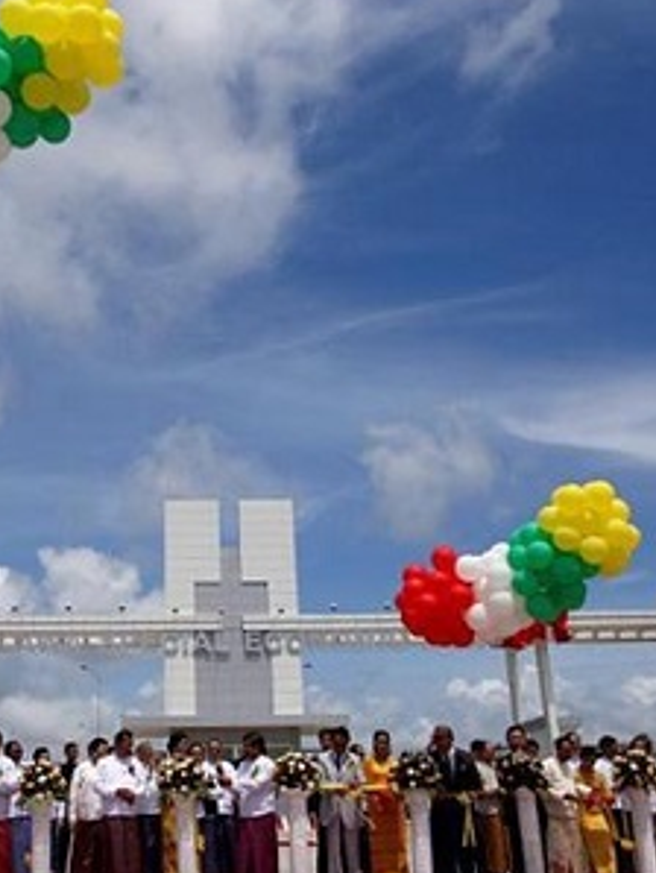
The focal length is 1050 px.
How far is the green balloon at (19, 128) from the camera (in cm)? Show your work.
Edges: (21, 103), (21, 149)
True span: about 38.3 cm
Apparent span = 149 - 103 = 46 px
Depth = focal length * true span / apparent span = 1050 * 38.3 / 46 = 874.2 cm
